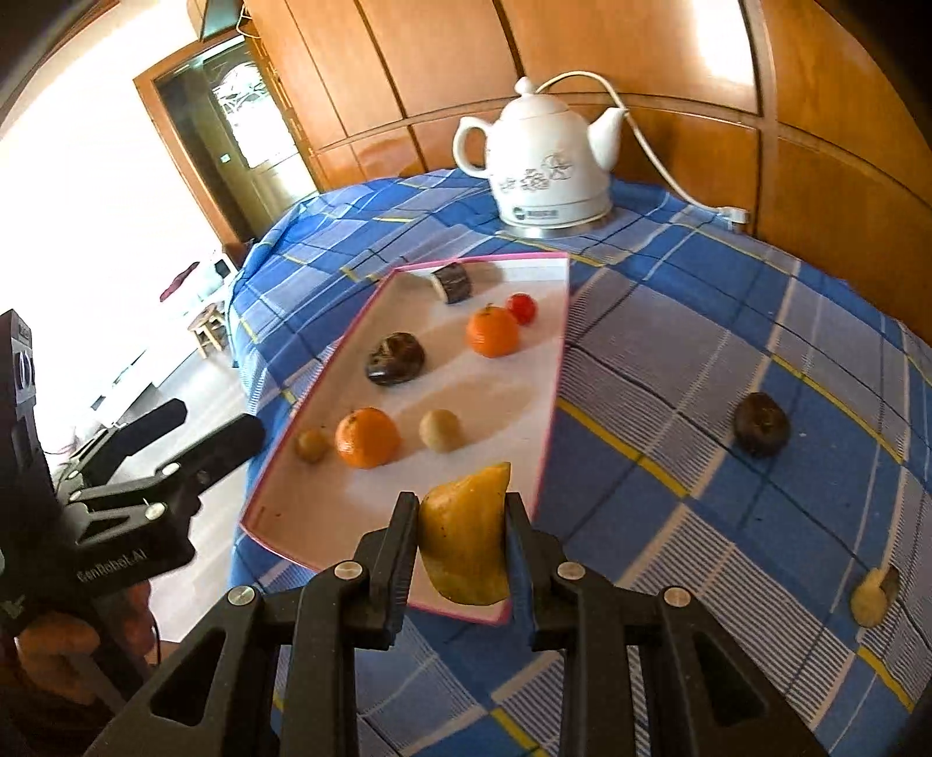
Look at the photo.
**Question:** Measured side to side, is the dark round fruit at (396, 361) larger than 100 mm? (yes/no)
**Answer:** no

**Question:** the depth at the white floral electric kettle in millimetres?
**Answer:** roughly 307 mm

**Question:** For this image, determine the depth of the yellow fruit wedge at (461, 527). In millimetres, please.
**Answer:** roughly 99 mm

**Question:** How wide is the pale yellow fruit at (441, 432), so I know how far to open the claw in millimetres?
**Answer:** roughly 26 mm

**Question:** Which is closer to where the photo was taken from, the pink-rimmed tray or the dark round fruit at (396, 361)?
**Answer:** the pink-rimmed tray

